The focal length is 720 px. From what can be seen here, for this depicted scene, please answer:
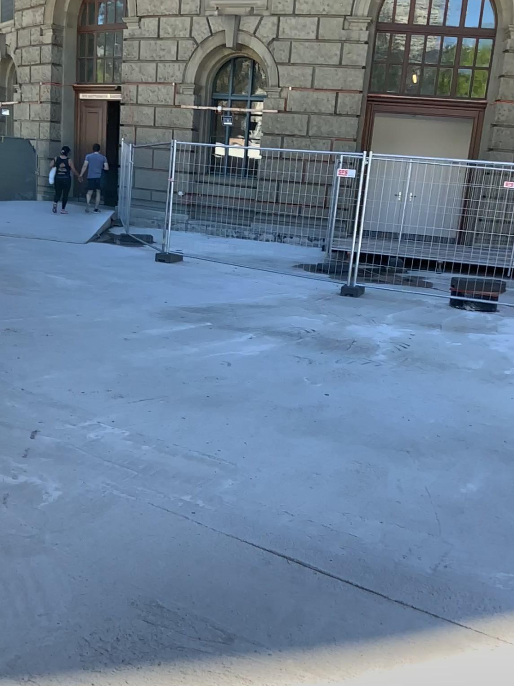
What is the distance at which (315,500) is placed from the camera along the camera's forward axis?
10.6 ft

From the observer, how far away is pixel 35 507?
9.51ft

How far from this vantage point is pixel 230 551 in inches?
107

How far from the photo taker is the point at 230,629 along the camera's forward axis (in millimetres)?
2247

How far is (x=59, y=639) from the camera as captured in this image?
2116 millimetres

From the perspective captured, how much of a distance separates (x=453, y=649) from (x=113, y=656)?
41.4 inches

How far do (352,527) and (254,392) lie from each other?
1877mm

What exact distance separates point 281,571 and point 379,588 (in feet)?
1.14

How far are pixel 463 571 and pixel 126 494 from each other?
140cm

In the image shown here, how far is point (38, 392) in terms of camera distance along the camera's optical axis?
4350 mm

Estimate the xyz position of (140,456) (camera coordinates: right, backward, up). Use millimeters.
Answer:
(-575, -3542, -560)

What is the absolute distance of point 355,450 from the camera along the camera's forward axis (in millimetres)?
3938

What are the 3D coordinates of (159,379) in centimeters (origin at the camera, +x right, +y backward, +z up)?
(-66, -489, -25)

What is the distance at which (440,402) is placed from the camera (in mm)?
4977

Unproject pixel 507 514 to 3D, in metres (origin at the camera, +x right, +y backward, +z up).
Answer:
(1.14, -3.32, -0.78)

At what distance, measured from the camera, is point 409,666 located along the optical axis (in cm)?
218
